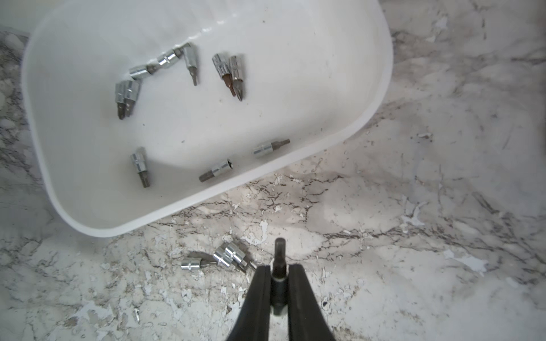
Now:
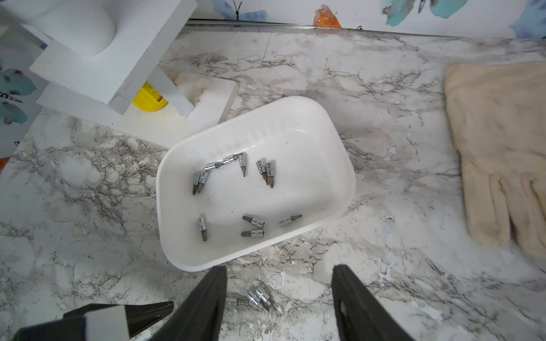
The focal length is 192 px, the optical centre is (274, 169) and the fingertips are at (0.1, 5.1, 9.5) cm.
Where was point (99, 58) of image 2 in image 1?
out of view
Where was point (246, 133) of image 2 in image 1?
[191, 6]
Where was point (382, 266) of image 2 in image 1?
[408, 207]
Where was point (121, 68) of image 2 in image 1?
out of view
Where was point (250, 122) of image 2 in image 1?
out of view
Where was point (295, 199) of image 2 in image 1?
[278, 116]
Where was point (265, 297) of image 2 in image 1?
[239, 255]
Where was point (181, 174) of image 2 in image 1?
[92, 86]
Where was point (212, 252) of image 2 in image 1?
[159, 201]
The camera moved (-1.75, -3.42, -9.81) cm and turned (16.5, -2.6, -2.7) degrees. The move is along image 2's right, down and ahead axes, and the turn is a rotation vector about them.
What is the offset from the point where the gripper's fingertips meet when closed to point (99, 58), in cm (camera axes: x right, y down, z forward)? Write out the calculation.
Same point in image 1: out of view, so can't triangulate
Estimated depth ≈ 20.2 cm
Right of the camera ≈ -18.5 cm
Down from the camera ≈ -10.9 cm
From the fingertips = (right, down, depth) - fingertips = (-18.5, -10.9, 20.2) - (0.1, 5.1, 9.5) = (-18.6, -16.0, 10.7) cm
Between the fingers? no
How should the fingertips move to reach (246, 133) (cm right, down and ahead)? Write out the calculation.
Same point in image 1: (191, 6)
Lens distortion: small
With the camera's turn undone = (191, 6) rotated by (-16.5, 2.6, 2.7) degrees = (219, 83)
Parallax in y = 83 - 133 = -50 px
Pixels from centre = 83 - 169 = -86 px
Depth = (focal length × move down - pixels from centre × move ahead) / parallax = (192 × (-3.42) - (-86) × (-9.81)) / (-50) = (-656.64 - 843.66) / (-50) = -1500.3 / (-50) = 30.0 cm
Right of the camera ≈ -4.3 cm
Down from the camera ≈ -5.2 cm
From the fingertips = (right, down, depth) - fingertips = (-4.3, -5.2, 30.0) - (0.1, 5.1, 9.5) = (-4.4, -10.3, 20.5) cm
Between the fingers? no
